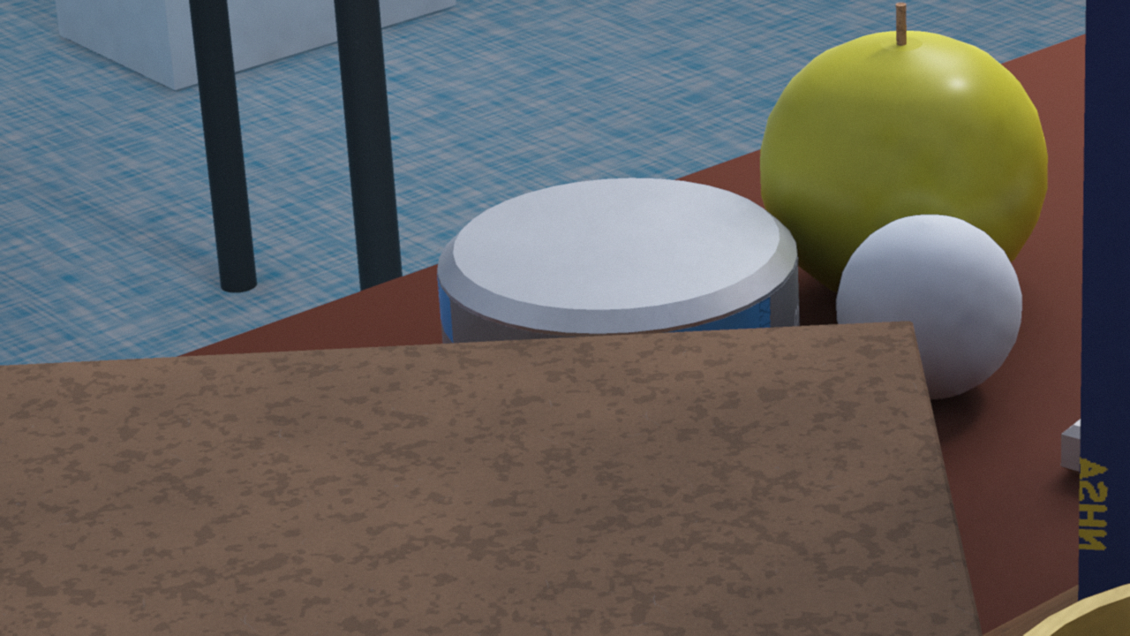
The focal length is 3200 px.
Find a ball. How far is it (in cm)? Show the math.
Pixel: (937, 296)
Endpoints: (865, 240), (1006, 356)
Span in the image = √((1006 − 865)² + (356 − 240)²) = 183 px
Real span ≈ 4.2 cm
Depth = focal length × real span / span in the image = 3200 × 4.2 / 183 = 73.4 cm
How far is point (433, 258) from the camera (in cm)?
246.6
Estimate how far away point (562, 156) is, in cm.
264.0
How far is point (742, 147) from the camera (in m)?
2.637
